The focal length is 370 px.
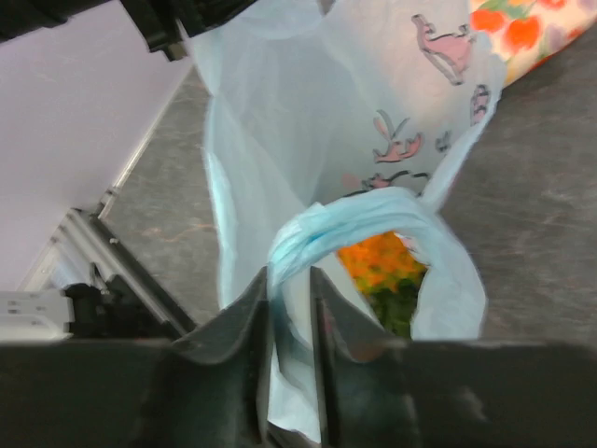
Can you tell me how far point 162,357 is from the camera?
33mm

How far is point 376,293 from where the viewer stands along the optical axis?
1.318ft

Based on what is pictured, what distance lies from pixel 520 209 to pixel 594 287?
0.104m

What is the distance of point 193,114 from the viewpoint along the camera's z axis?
0.668 meters

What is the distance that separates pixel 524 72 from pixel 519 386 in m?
0.470

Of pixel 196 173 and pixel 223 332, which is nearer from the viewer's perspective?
pixel 223 332

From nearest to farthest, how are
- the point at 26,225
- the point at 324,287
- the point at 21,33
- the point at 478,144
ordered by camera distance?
the point at 324,287, the point at 21,33, the point at 478,144, the point at 26,225

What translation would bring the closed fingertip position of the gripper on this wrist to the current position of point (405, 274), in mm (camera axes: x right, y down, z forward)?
(115, 31, 231)

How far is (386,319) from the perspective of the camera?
1.290 feet

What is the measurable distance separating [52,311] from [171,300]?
6.78 inches

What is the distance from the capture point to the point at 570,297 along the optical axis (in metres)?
0.369

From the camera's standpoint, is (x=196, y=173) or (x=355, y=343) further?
(x=196, y=173)

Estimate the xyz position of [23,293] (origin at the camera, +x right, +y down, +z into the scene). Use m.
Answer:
(-0.326, 0.082, 0.431)

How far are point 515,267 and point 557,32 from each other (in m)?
0.245

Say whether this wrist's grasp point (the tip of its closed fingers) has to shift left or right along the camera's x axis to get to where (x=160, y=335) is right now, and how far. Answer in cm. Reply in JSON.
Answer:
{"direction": "left", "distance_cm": 20.9}

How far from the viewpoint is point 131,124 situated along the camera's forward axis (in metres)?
0.746

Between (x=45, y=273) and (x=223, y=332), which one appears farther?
(x=45, y=273)

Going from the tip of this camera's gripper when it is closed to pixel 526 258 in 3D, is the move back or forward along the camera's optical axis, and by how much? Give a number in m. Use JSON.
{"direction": "forward", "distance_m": 0.244}

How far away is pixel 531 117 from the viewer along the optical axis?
424mm

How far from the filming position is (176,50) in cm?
17.3

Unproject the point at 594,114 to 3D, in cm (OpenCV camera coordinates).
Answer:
(32.8, -12.1, 39.7)

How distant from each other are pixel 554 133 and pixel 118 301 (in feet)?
2.138

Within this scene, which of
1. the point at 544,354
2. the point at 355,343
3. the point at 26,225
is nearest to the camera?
the point at 544,354

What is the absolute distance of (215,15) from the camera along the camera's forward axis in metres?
0.185

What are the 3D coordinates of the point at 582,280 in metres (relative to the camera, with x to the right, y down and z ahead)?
(0.292, 0.057, 0.368)

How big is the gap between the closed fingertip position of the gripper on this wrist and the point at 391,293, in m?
0.272

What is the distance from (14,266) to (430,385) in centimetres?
90.9
